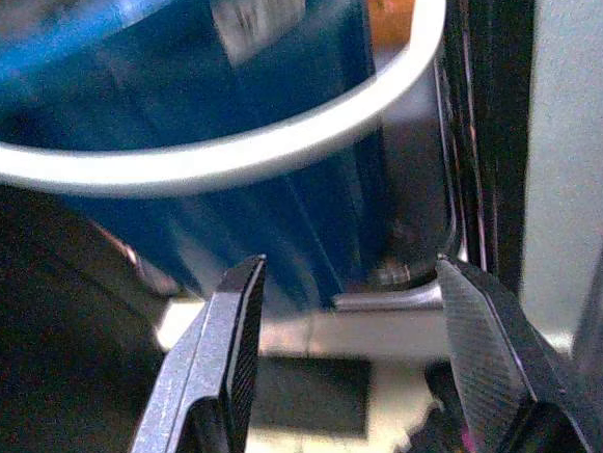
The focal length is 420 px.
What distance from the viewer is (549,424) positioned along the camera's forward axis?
64 millimetres

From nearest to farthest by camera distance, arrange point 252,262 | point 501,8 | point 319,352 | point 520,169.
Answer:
point 252,262 → point 501,8 → point 520,169 → point 319,352

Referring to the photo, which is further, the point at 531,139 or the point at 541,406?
the point at 531,139

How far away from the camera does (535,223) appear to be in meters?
0.38

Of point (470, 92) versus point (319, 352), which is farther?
point (319, 352)

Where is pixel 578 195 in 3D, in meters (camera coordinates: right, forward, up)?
(0.233, 0.343, 0.026)

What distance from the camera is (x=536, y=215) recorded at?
37.2 cm

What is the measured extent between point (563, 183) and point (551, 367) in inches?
12.72

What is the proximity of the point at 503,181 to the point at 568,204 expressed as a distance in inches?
2.48

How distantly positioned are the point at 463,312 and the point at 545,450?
0.102ft

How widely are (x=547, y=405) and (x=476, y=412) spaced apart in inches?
0.86

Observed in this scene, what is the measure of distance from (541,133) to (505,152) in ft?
0.09

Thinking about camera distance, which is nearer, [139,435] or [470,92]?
[139,435]

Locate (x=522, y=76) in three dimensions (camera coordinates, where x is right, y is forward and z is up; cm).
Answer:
(14.6, 26.8, 9.9)

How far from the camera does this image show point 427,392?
2.397 feet

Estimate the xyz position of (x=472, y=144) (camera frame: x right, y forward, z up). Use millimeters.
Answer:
(142, 339, 67)

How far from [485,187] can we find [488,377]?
0.32 metres

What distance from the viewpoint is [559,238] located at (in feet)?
1.28

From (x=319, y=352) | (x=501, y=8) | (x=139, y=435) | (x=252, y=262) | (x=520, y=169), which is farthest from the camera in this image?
(x=319, y=352)

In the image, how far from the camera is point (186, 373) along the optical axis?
0.07 meters

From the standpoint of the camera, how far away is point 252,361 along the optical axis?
86 millimetres

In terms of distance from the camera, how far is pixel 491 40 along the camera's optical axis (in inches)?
9.94

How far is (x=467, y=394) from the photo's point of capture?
0.09m
